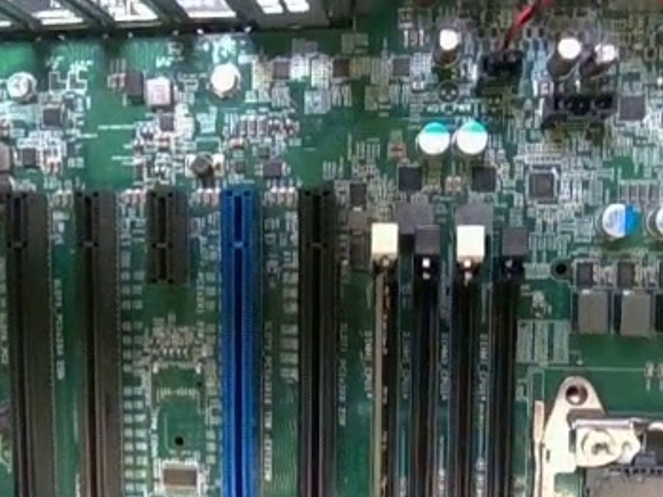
Input: From the camera, how far is the point at (x=17, y=206)? No need to be exact. Tell me briefly.
Output: Depth: 20 cm.
Input: Give an estimate of the distance between the point at (x=323, y=448) and the point at (x=17, y=206). No need to be exact. Tell me briefly.
Output: Around 11 cm, point to point.
Input: What's the distance from my viewpoint to the point at (x=225, y=227)? No need to be exact. Tell me briefly.
Output: About 20 cm.
Input: The point at (x=4, y=212) is how far from the camera? No need to be exact. Tell me briefly.
Output: Around 20 cm.
Input: How far away does the point at (x=323, y=448) sit from the point where this was shot? No need to be exact. Tell me briefly.
Output: I'd estimate 20 cm.
Input: Please give distance of the point at (x=407, y=286) from the point at (x=255, y=375). No need to be exact. Tell me briefly.
Output: Around 5 cm.
